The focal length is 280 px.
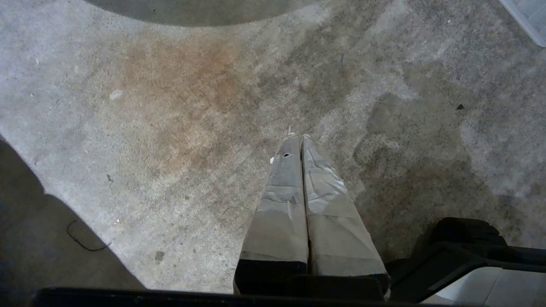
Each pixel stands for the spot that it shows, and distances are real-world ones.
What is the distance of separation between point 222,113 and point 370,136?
29.7 centimetres

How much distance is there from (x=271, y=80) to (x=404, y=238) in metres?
0.414

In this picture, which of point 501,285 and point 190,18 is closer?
point 501,285

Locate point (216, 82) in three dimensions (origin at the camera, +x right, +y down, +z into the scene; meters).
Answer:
(-0.112, -0.148, 0.546)

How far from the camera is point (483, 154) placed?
540 millimetres

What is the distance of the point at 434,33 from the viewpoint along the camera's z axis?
0.529m

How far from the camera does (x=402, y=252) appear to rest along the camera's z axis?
0.556 metres

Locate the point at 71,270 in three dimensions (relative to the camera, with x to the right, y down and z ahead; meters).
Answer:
(-0.427, 0.241, 0.578)

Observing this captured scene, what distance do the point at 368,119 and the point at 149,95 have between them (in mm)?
439

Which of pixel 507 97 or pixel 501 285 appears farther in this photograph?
pixel 507 97

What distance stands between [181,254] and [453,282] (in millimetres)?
475

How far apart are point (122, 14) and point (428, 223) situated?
2.435ft

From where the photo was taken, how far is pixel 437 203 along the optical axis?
21.58 inches

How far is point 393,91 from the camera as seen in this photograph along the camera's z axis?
0.538 metres

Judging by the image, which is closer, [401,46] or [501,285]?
[501,285]

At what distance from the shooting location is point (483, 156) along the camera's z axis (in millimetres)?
540

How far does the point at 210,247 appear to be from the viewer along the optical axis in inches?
22.24

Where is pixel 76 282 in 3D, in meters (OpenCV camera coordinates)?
(-0.416, 0.265, 0.576)

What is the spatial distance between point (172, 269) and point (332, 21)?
0.595m

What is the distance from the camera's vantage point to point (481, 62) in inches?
20.85

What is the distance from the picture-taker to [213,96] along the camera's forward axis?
0.548 metres
